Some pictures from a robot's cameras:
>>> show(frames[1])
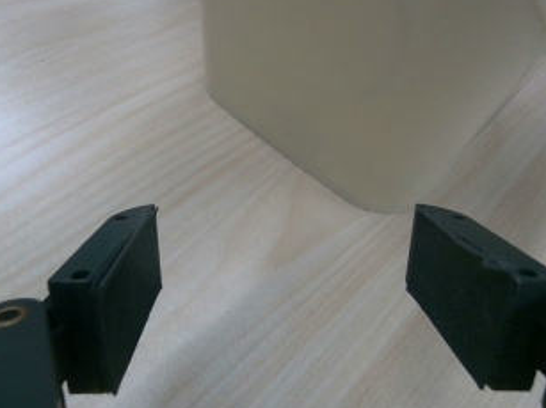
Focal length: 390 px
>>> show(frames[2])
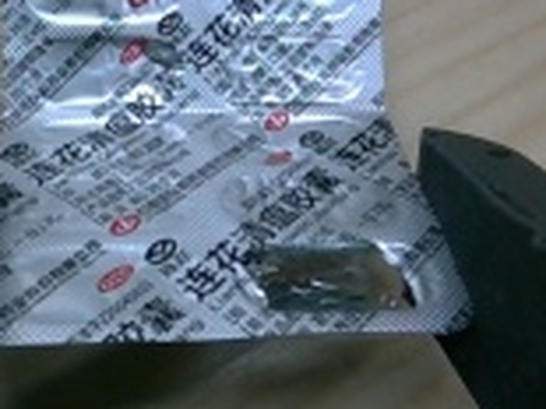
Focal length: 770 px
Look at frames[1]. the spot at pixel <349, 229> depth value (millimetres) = 178
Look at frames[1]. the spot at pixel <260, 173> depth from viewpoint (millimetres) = 191
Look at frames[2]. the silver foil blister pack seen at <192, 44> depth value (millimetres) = 94
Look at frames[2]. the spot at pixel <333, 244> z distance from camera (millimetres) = 83
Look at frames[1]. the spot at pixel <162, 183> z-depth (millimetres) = 180
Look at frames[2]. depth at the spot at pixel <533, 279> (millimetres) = 77
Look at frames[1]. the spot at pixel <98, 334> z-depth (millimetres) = 66
